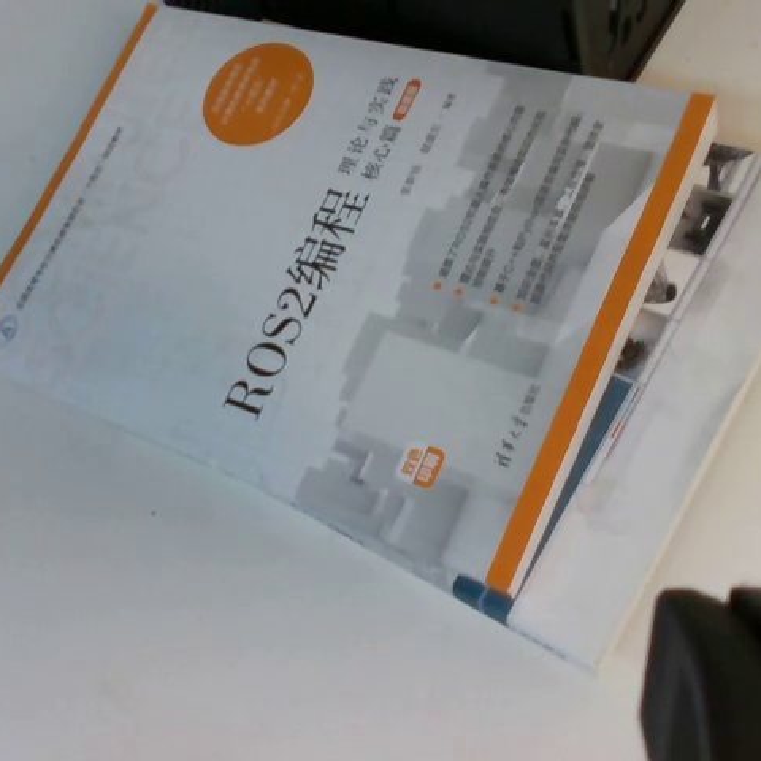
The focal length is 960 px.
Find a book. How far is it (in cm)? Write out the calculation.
Pixel: (341, 268)
Edge pixels: (233, 476), (418, 51)
Apparent size = √((418 - 233)² + (476 - 51)²) = 464 px
Physical size ≈ 18.6 cm
Depth = focal length × physical size / apparent size = 960 × 18.6 / 464 = 38.5 cm
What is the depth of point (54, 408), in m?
0.440
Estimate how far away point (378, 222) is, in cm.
36.7
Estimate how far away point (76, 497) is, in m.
0.419
